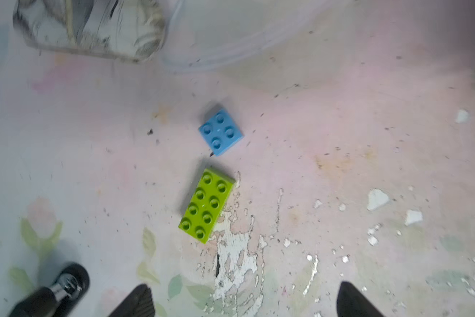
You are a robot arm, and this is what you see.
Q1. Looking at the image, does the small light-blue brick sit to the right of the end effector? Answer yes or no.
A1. No.

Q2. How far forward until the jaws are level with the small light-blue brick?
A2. About 16.0 cm.

